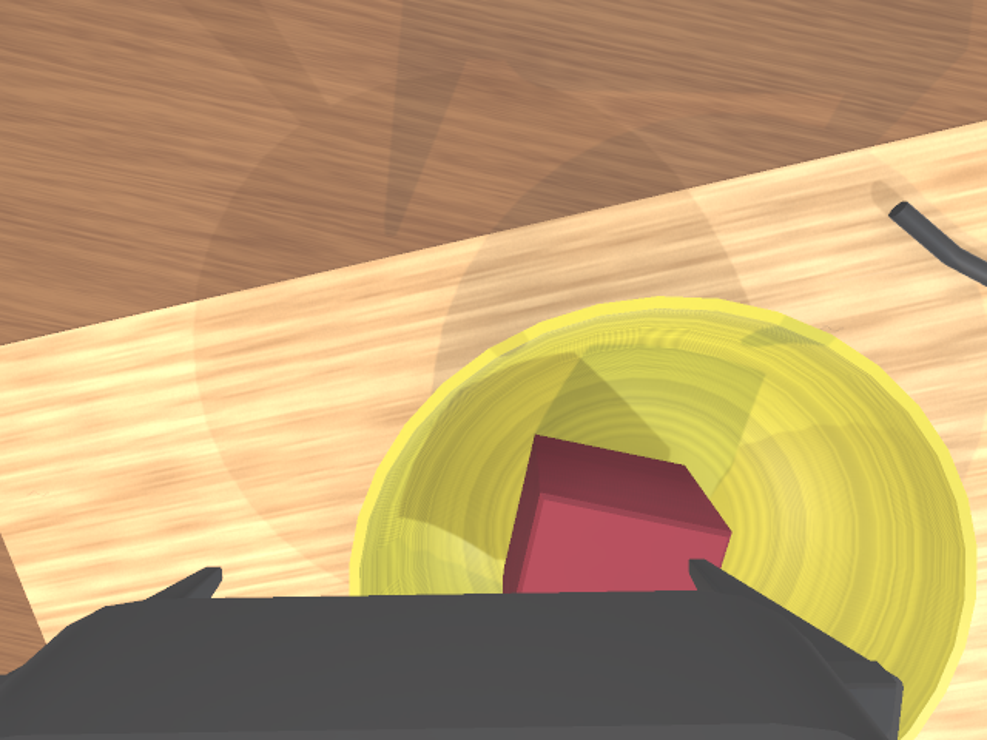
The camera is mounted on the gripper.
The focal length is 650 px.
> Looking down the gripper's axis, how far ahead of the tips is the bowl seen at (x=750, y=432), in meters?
~0.062 meters
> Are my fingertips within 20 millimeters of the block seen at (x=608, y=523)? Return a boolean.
false
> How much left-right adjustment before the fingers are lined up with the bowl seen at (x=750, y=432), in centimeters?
right 9.1 centimeters
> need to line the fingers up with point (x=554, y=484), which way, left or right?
right
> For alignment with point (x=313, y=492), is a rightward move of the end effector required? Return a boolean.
false
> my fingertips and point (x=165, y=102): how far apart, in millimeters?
~166 millimeters
